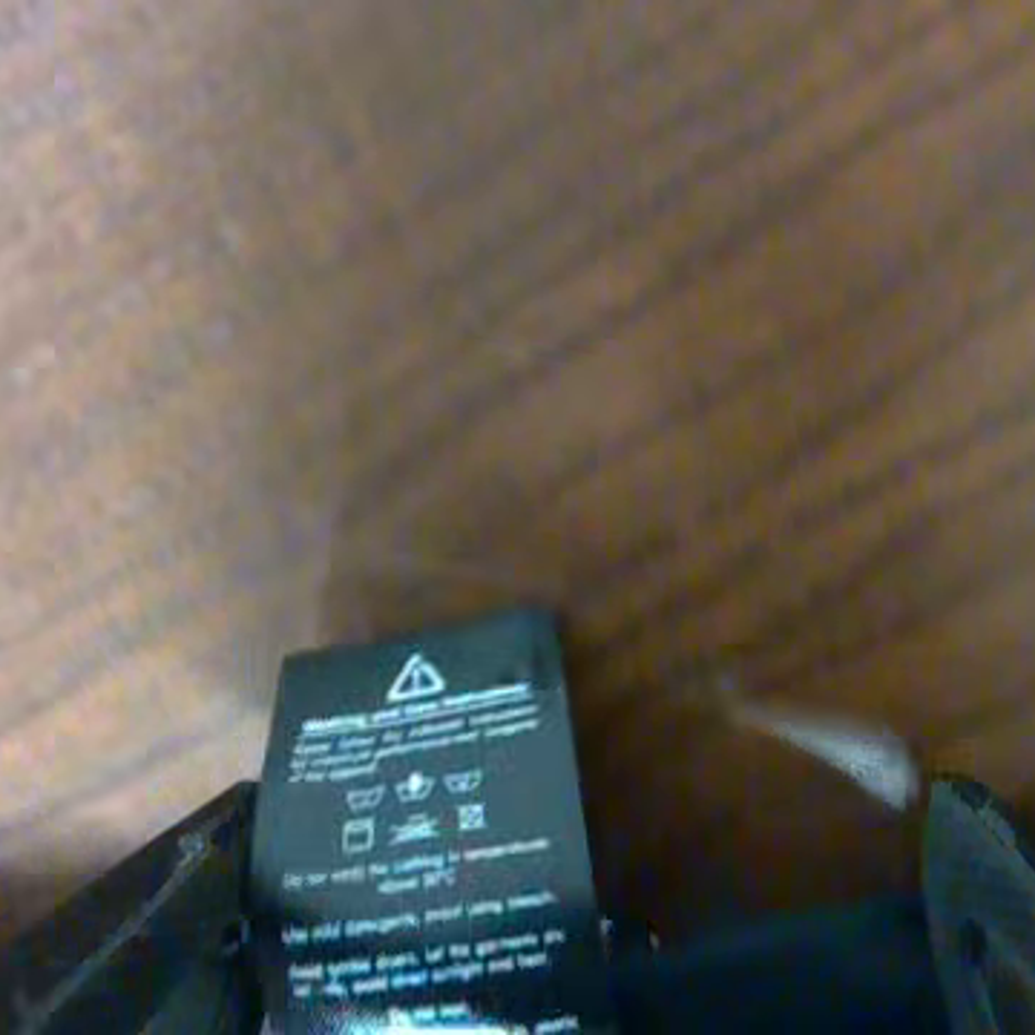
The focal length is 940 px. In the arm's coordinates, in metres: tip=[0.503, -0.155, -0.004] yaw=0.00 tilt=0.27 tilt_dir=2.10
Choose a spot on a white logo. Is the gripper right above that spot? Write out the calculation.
White logo: pixel (418, 679)
Spot straight below the gripper: (596, 856)
Gap right in the image ≈ -0.017 m
Gap up in the image ≈ 0.019 m
Image right, in the arm's axes = (cos(yaw), sin(yaw)) = (cos(0.00), sin(0.00)) = (1.000, 0.000)
Image up, in the arm's axes = (-sin(yaw), cos(yaw)) = (0.000, 1.000)
Move = gap right * image right + gap up * image up = -0.017 * (1.000, 0.000) + 0.019 * (0.000, 1.000) = (-0.017, 0.019) m
New position = tip + move = (0.503, -0.155) + (-0.017, 0.019) = (0.486, -0.136) m
Distance to move = sqrt((-0.017)^2 + 0.019^2) = 0.025 m
Lined up (within 0.02 m)? 0.025 >= 0.02, so no
